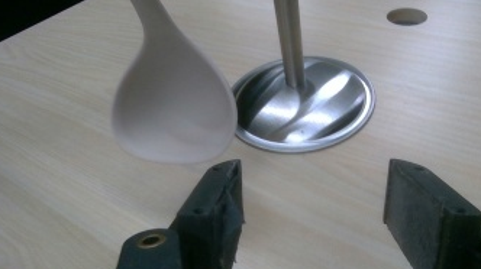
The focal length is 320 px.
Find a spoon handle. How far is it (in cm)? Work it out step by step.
Pixel: (157, 23)
Edge pixels: (139, 16), (162, 6)
Span in pixels = sqrt((162 - 139)^2 + (16 - 6)^2) = 25 px
Physical span ≈ 1.3 cm
Distance = focal length * physical span / span in pixels = 320 * 1.3 / 25 = 16.6 cm
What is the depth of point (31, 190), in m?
0.280
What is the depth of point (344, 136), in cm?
26.9
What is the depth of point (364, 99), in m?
0.293
